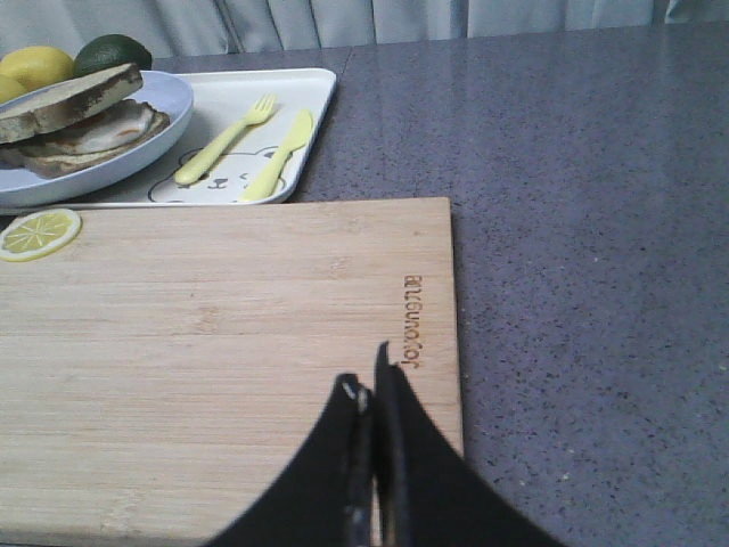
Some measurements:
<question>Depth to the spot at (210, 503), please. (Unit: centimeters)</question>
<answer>23.9 cm</answer>
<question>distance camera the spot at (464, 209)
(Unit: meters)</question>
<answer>0.410 m</answer>
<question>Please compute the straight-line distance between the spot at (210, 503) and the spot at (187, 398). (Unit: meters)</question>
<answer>0.060 m</answer>
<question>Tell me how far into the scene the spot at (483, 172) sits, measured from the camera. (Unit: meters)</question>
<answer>0.446 m</answer>
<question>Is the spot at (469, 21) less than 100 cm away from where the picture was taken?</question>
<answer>yes</answer>
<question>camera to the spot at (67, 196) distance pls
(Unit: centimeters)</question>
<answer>43.8 cm</answer>
